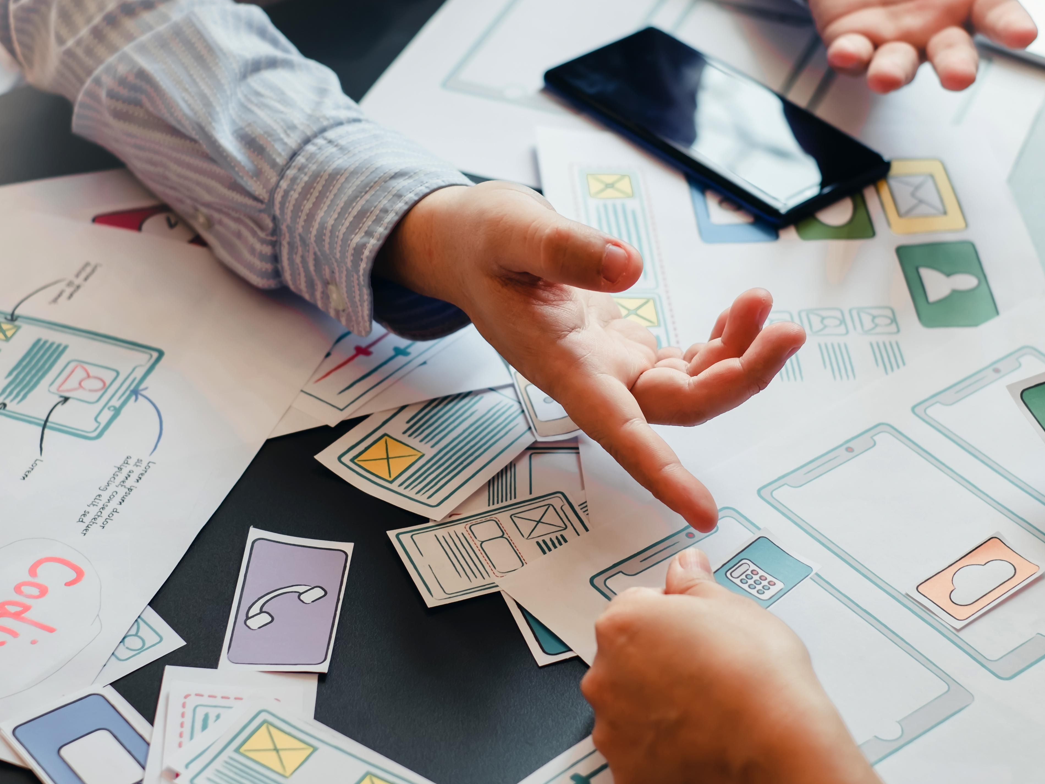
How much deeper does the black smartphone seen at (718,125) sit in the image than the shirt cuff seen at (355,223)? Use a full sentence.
Relative to the camera, the black smartphone seen at (718,125) is deeper than the shirt cuff seen at (355,223) by 84 millimetres.
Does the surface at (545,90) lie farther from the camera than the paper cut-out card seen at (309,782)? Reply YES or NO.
YES
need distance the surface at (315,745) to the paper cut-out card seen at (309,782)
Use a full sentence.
The estimated distance from the paper cut-out card seen at (309,782) to the surface at (315,745) is 12 millimetres.
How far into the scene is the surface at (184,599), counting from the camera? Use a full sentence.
From the look of it, the surface at (184,599) is 450 millimetres from the camera.
